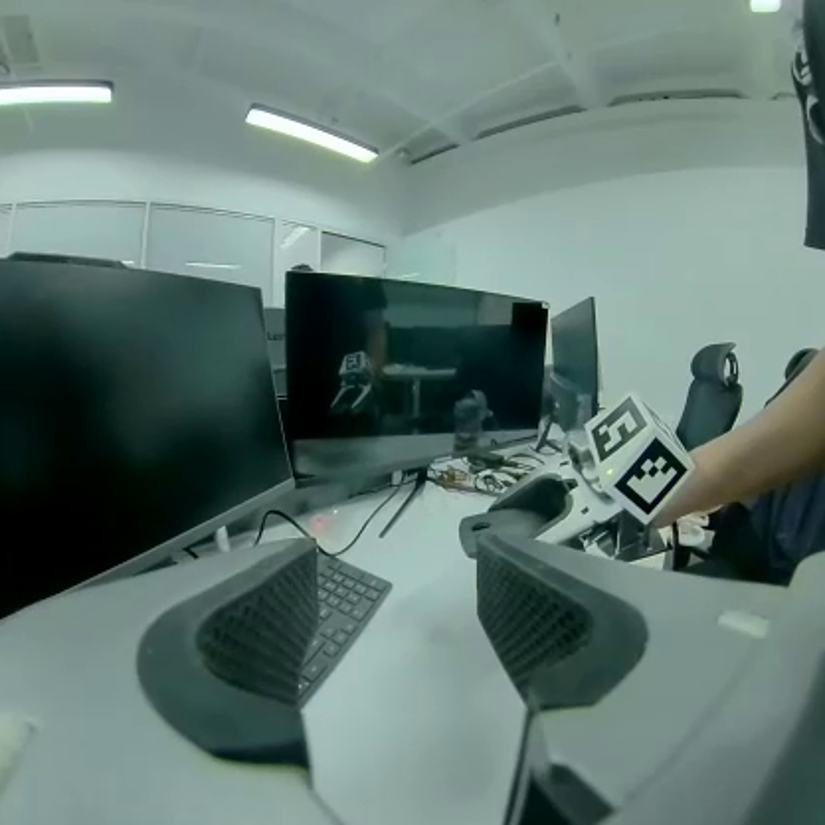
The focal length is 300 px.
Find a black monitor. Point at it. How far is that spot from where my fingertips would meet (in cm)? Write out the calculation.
Where the fingertips would meet: pixel (421, 529), depth ≈ 11.0 cm
Black monitor: pixel (394, 366), depth ≈ 54.3 cm
Forward = object depth − fingertip depth = 54.3 − 11.0 = 43.3 cm
Right of the fingertips ≈ -2.0 cm
Down from the fingertips ≈ -10.0 cm
Straight-line distance = √(forward² + right² + down²) = √(43.3² + (-2.0)² + (-10.0)²) = 44.5 cm
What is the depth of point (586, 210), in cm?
225.9
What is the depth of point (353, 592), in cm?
36.6
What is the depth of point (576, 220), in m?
2.333
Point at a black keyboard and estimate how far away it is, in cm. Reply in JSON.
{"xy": [351, 596], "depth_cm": 35.7}
